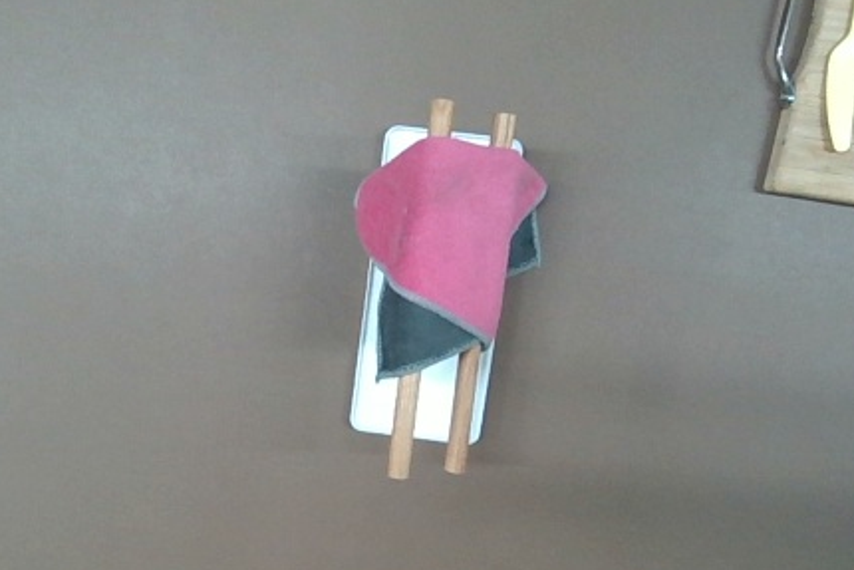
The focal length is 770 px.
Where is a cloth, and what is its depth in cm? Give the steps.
Pixel: (447, 221)
Endpoints: (441, 138), (472, 344)
Size in pixels = √((472 − 441)² + (344 − 138)²) = 208 px
True size ≈ 13.1 cm
Depth = focal length × true size ÷ size in pixels = 770 × 13.1 ÷ 208 = 48.5 cm
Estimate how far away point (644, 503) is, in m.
0.637
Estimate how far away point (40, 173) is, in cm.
61.1
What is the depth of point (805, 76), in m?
0.560
